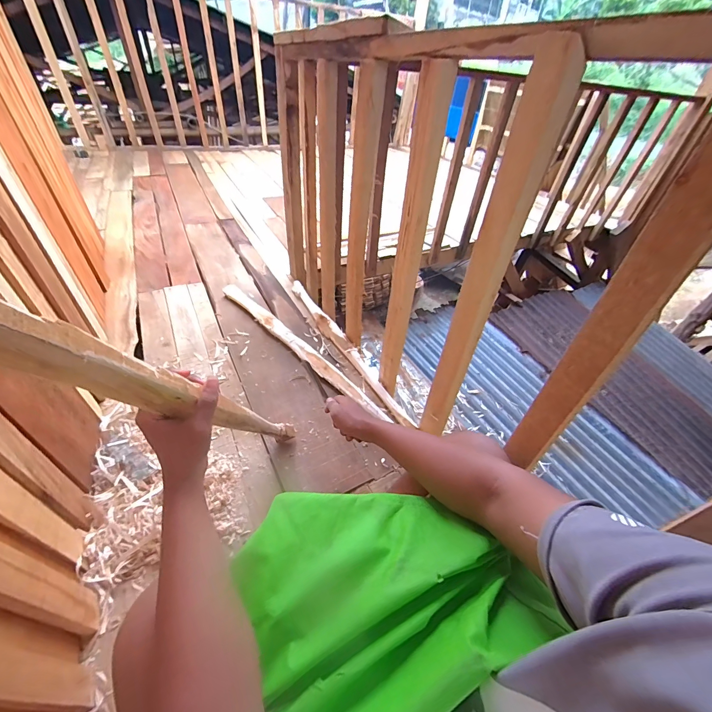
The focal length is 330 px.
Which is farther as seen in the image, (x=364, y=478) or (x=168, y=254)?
(x=168, y=254)

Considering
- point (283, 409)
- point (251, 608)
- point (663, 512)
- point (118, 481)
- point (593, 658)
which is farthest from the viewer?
point (663, 512)

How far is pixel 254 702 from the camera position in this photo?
31.1 centimetres

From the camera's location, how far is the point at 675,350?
202.0 centimetres

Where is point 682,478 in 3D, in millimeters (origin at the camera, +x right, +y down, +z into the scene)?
(1524, 570, 1545)

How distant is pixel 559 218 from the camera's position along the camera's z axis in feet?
6.817

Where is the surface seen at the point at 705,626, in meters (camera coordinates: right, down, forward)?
(0.191, 0.147, 0.181)

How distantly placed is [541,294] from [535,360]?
610 millimetres

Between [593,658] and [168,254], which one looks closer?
[593,658]

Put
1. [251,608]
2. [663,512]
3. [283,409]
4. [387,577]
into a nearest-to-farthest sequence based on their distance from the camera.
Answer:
[251,608], [387,577], [283,409], [663,512]

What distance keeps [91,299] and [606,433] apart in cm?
224.5

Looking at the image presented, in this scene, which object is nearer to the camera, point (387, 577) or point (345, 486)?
point (387, 577)

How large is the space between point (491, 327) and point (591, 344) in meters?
1.637

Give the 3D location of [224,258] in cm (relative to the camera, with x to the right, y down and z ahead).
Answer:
(-62.2, -45.6, 153.0)

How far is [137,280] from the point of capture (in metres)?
1.327

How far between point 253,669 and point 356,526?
181mm

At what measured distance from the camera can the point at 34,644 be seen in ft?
1.381

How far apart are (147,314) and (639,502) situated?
216.1 centimetres

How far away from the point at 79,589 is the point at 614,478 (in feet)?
6.220

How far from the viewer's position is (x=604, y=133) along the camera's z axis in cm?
205.3

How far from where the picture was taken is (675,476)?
1.549 meters

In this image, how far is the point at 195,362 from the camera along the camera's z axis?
3.306 feet

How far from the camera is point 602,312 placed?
38.8 centimetres
